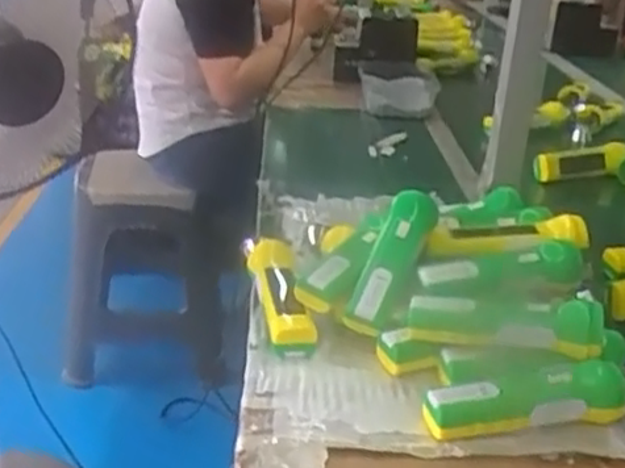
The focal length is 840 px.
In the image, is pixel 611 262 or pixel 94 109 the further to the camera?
pixel 94 109

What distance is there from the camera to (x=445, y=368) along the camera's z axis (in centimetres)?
74.2

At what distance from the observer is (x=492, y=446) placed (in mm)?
670

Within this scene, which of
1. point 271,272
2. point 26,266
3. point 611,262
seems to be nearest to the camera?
point 271,272

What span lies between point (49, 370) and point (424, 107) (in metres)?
1.106

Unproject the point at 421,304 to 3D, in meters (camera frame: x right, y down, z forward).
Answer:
(0.098, 0.063, 0.756)

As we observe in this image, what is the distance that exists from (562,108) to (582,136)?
0.089 metres

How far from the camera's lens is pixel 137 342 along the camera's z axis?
2.080 meters

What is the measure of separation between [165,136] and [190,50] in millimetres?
247

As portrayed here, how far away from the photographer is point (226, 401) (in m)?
1.968

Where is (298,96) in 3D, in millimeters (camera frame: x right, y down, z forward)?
(-32, -305, 1866)

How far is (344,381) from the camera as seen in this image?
732mm

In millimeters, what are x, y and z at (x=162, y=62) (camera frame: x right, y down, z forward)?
(-320, -367, 1796)

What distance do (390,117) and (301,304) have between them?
91.0cm

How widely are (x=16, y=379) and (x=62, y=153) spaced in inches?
35.51

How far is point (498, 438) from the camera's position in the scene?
26.34 inches

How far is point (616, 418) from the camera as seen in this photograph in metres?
0.697

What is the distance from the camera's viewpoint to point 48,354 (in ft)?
6.730

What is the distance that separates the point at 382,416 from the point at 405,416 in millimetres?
19

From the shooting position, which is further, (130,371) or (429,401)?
(130,371)

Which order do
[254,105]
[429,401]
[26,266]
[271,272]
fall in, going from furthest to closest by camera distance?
1. [26,266]
2. [254,105]
3. [271,272]
4. [429,401]

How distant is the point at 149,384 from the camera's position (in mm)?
2024

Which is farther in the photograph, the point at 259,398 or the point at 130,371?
the point at 130,371
